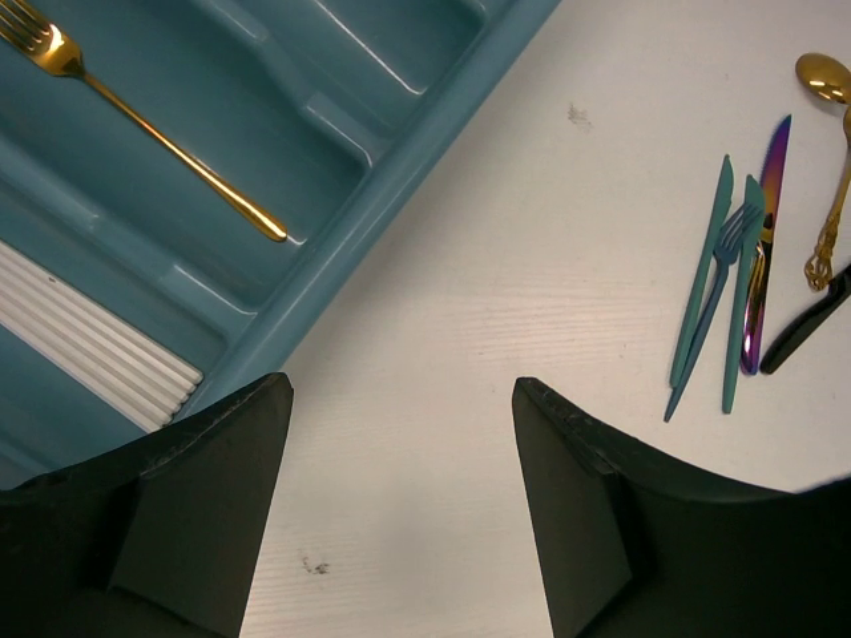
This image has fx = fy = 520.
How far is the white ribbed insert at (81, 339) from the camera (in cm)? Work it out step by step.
Actual span ~ 4.1 cm
Edges: (61, 370), (103, 307)
Span in pixels = sqrt((103 - 61)**2 + (370 - 307)**2) = 76 px
Depth = focal length * actual span / span in pixels = 520 * 4.1 / 76 = 28.1 cm
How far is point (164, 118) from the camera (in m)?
0.299
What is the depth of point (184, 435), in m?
0.097
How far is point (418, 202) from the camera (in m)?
0.347
